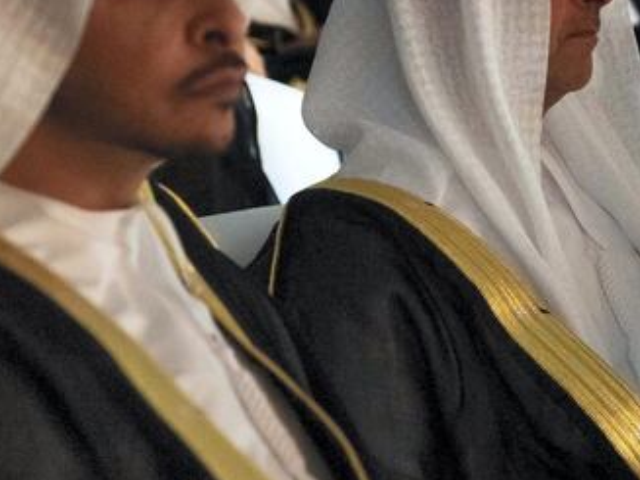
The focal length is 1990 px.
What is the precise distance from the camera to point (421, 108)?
226 cm

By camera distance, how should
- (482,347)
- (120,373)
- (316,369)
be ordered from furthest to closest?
(482,347) > (316,369) > (120,373)

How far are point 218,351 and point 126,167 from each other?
0.57ft

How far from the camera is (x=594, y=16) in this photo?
237 centimetres

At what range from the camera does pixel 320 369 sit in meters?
1.80

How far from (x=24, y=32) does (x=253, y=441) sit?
1.25 ft

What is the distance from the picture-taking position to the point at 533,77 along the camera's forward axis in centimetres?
228

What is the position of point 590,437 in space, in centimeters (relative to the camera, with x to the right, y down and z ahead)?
(29, 21, 210)

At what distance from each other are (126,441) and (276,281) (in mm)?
644

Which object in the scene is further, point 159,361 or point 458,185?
point 458,185

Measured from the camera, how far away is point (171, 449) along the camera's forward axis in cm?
153

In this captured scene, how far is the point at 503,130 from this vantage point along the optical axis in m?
2.25

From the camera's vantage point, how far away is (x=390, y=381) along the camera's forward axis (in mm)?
2068

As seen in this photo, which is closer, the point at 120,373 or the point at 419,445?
the point at 120,373

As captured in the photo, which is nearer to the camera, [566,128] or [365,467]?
[365,467]

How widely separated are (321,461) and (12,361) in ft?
1.08

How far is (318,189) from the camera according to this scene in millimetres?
2245

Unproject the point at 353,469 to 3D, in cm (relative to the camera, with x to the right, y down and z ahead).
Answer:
(3, 19, 169)

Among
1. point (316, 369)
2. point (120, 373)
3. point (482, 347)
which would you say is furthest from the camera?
point (482, 347)

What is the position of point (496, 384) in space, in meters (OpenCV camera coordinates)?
(0.19, 0.16, 2.14)

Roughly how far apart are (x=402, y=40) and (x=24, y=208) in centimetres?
78

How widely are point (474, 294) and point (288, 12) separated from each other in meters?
3.41

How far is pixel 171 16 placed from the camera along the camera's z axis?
5.24 feet
